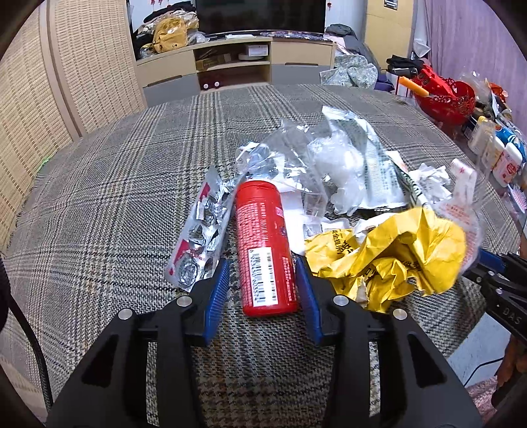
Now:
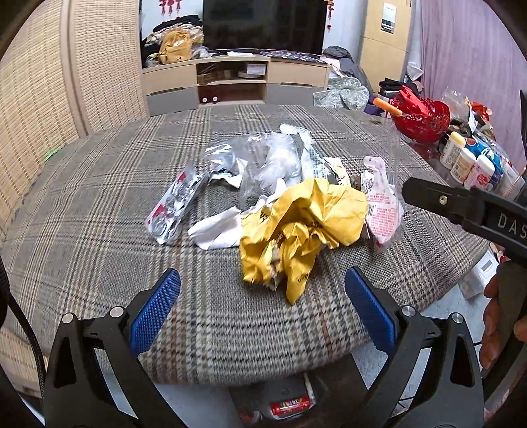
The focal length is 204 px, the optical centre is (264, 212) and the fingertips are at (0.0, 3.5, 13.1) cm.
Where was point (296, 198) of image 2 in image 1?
[402, 231]
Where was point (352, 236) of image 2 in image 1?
[447, 284]
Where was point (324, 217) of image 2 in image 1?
[427, 258]
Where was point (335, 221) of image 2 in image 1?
[435, 265]
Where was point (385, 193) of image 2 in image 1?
[466, 210]
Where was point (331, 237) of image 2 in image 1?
[428, 283]
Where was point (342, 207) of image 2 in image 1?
[445, 248]
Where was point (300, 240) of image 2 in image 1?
[395, 281]
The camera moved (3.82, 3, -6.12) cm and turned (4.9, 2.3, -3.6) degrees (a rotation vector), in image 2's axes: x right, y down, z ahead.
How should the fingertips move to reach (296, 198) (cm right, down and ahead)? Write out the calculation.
Match in image 1: (402, 231)
Lens distortion: too large to triangulate
Depth by eye ≈ 13.1 cm
Right of the camera = (x − centre x) × depth / focal length = (296 − 264) × 13.1 / 204 = 2.1 cm
Down from the camera = (y − centre y) × depth / focal length = (198 − 212) × 13.1 / 204 = -0.9 cm
Offset = (right, down, depth) − fingertips = (2.1, -0.9, 13.1) − (0.0, 3.5, 13.1) = (2.1, -4.4, 0.0) cm
Would the fingertips close on that exact spot? no
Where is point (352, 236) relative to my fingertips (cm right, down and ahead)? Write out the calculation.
Match in image 1: (447, 284)
Lens distortion: too large to triangulate
Depth by eye ≈ 13.6 cm
Right of the camera ≈ 6.4 cm
Down from the camera ≈ 1.7 cm
Offset = (right, down, depth) − fingertips = (6.4, 1.7, 13.6) − (0.0, 3.5, 13.1) = (6.4, -1.8, 0.5) cm
Would the fingertips close on that exact spot? no
